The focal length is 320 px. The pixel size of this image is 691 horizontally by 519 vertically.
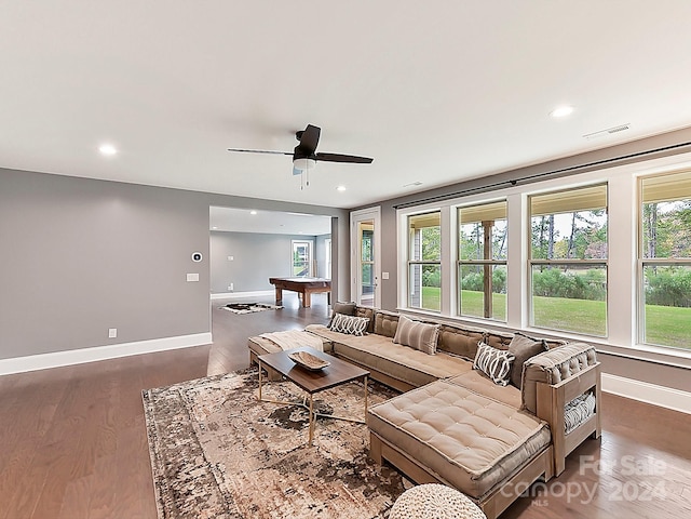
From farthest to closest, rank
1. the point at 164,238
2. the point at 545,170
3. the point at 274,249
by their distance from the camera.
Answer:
the point at 274,249 > the point at 164,238 > the point at 545,170

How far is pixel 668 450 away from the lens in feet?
7.63

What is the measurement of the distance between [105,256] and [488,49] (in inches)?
209

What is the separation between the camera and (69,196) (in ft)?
14.5

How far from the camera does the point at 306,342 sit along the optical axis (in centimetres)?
380

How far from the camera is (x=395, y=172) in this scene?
4.39 meters

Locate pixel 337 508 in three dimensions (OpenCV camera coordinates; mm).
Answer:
(-45, 1374, 1767)

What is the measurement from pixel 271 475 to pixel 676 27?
3396mm

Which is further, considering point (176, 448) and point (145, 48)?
point (176, 448)

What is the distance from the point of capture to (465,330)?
330cm

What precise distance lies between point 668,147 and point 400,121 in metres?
2.59

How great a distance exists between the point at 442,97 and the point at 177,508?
3117 mm

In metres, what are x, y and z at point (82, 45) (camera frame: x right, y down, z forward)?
(-1.45, -1.18, 1.77)

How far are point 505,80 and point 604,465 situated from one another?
2663 millimetres

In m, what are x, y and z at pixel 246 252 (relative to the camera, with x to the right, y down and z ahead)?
(-3.79, -0.27, 12.27)

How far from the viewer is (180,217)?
5270mm

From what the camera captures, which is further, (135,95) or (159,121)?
(159,121)

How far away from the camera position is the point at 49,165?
3969 mm

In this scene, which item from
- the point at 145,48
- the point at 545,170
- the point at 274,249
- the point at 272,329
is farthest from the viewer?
the point at 274,249

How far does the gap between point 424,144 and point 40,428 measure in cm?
431

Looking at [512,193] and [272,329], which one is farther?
[272,329]

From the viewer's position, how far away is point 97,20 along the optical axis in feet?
5.18

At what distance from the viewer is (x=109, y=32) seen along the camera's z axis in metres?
1.67
